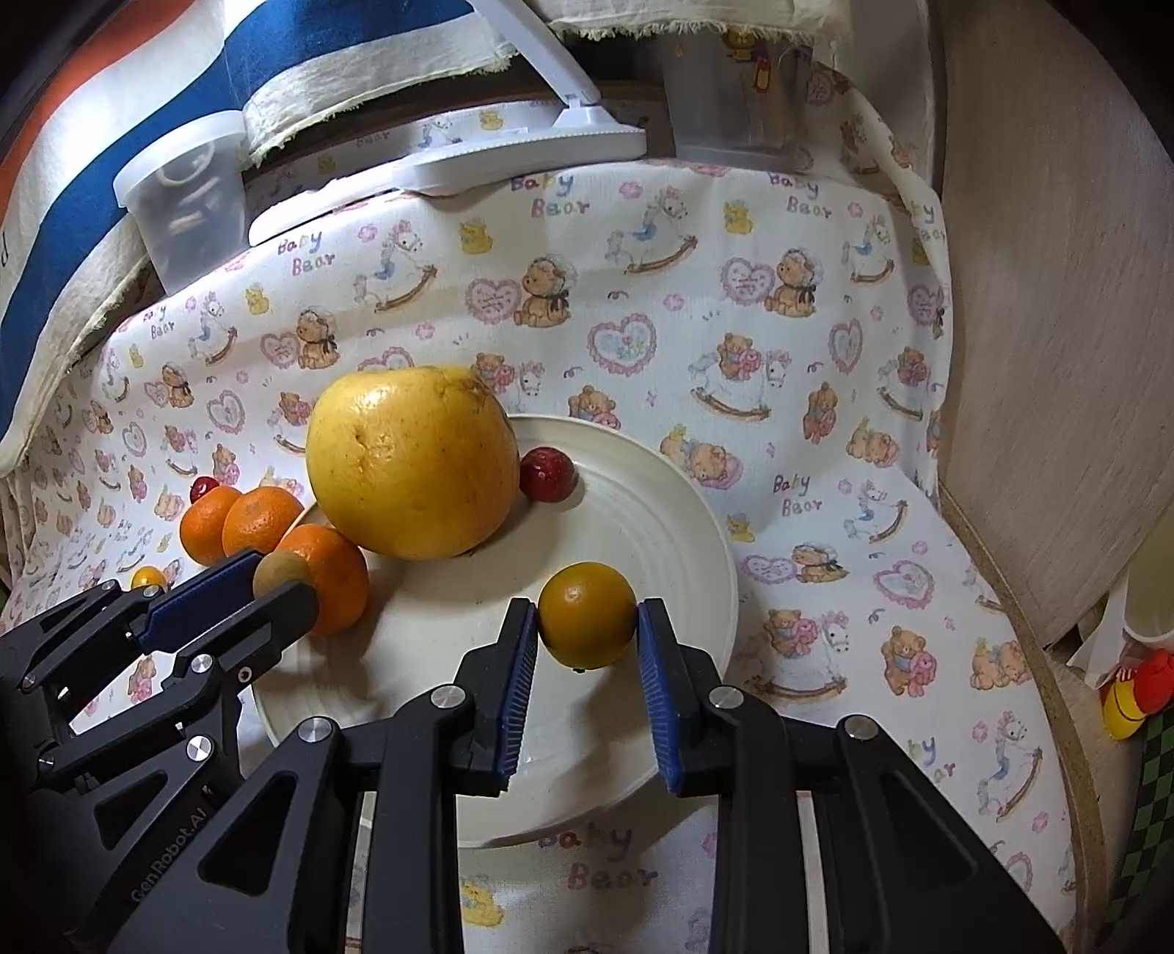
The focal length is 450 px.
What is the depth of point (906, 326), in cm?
21.3
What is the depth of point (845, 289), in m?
0.202
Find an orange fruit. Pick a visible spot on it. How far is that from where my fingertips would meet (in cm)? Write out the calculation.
Where the fingertips would meet: pixel (590, 619), depth: about 12.9 cm
Orange fruit: pixel (588, 613), depth: about 11.5 cm
Forward = object depth - fingertip depth = 11.5 - 12.9 = -1.4 cm
Right of the fingertips: about -0.1 cm
Down from the fingertips: about -0.6 cm
Distance = sqrt(forward^2 + right^2 + down^2) = sqrt((-1.4)^2 + (-0.1)^2 + (-0.6)^2) = 1.5 cm
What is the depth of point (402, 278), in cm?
19.7
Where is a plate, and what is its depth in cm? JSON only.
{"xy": [705, 544], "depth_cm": 16.9}
